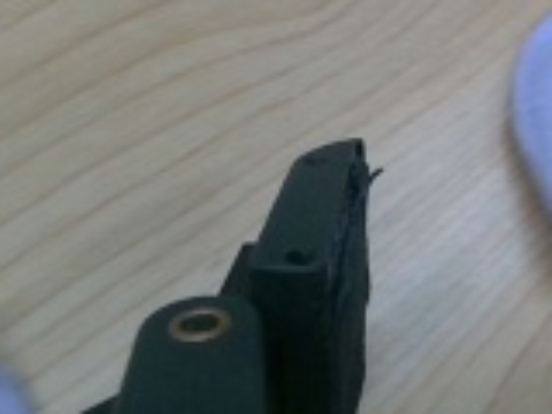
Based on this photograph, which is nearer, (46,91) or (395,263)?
(395,263)

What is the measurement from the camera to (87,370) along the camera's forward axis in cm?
13.9

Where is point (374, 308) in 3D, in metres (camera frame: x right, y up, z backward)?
(0.019, -0.019, -0.139)

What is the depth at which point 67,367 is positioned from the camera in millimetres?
140

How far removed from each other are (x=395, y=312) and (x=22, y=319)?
66 millimetres

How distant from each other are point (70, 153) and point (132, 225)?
0.069 ft

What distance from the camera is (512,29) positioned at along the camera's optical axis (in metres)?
0.161

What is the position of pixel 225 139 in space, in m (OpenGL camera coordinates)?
(-0.009, 0.014, -0.156)

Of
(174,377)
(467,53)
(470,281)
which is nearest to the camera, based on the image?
(174,377)

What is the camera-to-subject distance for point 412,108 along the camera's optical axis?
155mm

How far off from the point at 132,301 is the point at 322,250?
7.4 centimetres

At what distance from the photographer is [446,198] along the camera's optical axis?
14.6cm

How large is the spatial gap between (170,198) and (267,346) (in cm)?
7.8

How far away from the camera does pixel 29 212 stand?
0.500 feet

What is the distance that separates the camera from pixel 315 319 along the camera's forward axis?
7.5 cm

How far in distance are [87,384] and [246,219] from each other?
0.040m

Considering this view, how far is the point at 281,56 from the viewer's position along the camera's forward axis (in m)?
0.163

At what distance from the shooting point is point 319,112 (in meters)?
0.156

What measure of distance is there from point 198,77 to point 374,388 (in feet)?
0.243

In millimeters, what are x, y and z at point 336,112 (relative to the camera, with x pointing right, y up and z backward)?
(13, 20, -156)

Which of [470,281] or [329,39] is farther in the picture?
[329,39]

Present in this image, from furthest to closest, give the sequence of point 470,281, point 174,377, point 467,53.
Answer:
point 467,53
point 470,281
point 174,377
